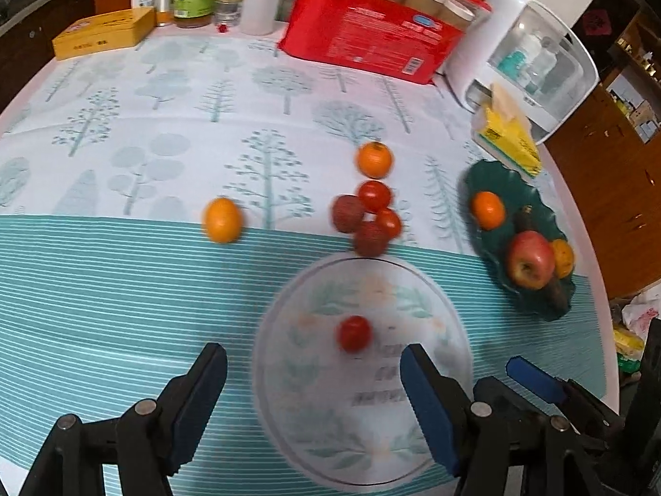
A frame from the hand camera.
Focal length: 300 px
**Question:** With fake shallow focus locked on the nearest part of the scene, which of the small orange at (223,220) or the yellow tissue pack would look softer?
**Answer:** The yellow tissue pack.

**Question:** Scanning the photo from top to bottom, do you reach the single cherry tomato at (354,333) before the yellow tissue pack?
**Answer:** No.

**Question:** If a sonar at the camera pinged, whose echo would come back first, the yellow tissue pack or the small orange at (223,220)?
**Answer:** The small orange.

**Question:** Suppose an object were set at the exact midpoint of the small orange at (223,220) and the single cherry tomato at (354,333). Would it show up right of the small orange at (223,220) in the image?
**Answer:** Yes.

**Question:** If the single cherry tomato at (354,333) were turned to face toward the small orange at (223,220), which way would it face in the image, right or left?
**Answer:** Left.

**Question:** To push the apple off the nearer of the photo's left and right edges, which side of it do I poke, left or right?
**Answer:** Left.

